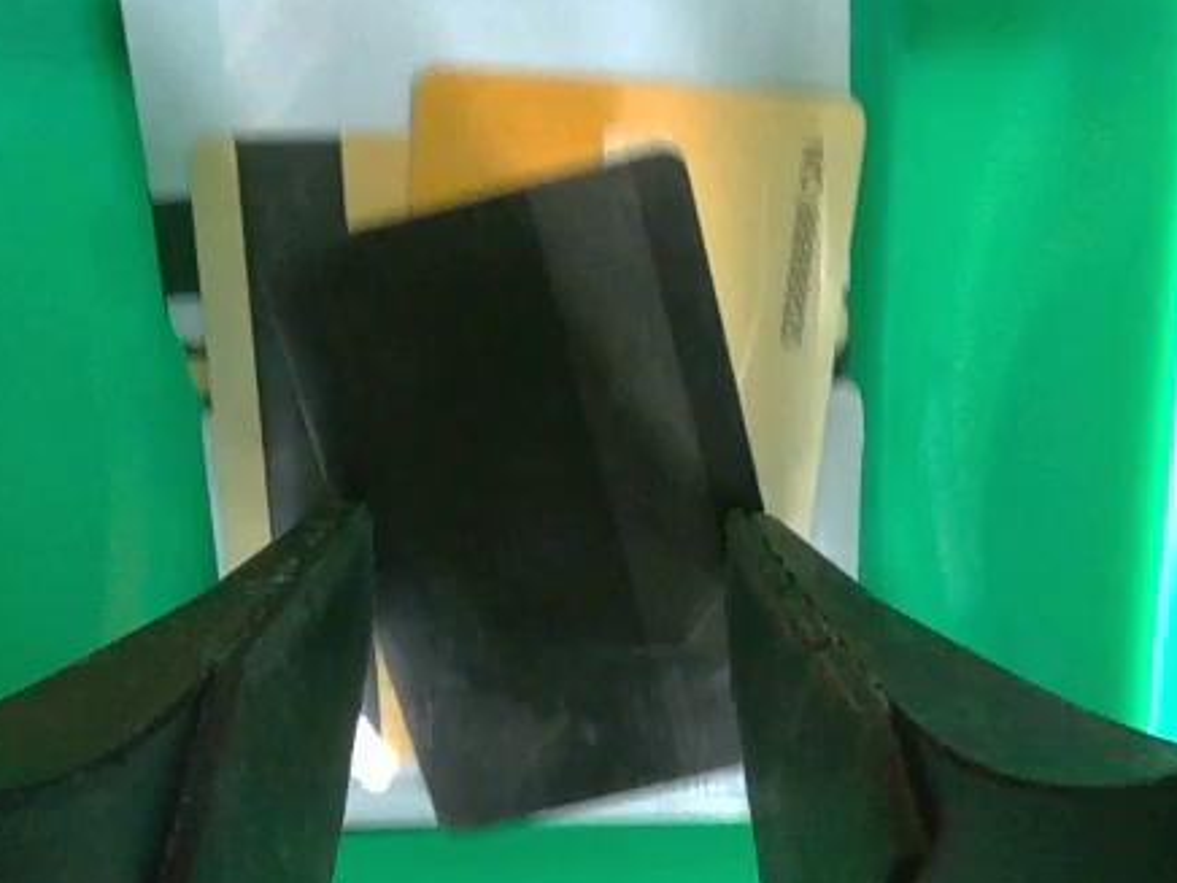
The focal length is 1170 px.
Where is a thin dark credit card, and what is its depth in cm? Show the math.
Position in the image: (503, 325)
Endpoints: (470, 206), (631, 786)
Apparent size = √((631 - 470)² + (786 - 206)²) = 602 px
Actual size ≈ 7.8 cm
Depth = focal length × actual size / apparent size = 1170 × 7.8 / 602 = 15.2 cm
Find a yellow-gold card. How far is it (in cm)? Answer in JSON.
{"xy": [511, 128], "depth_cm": 13.4}
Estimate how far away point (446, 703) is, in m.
0.151
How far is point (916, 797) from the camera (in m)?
0.069
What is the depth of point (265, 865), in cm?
9.5
